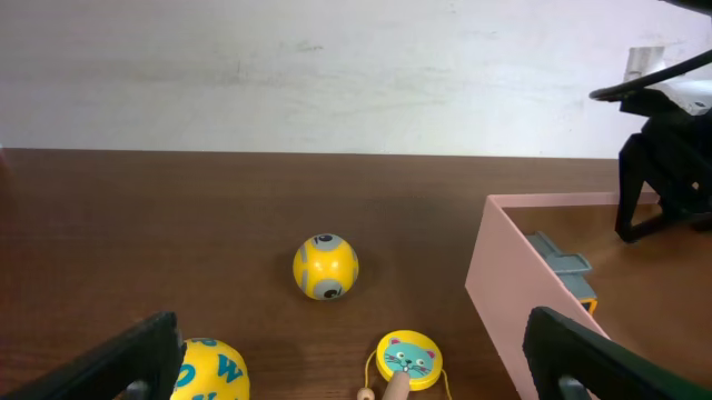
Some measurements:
How far from the tips of my gripper is the lettered ball at 325,267?
Options: 134 mm | 212 mm | 337 mm
212 mm
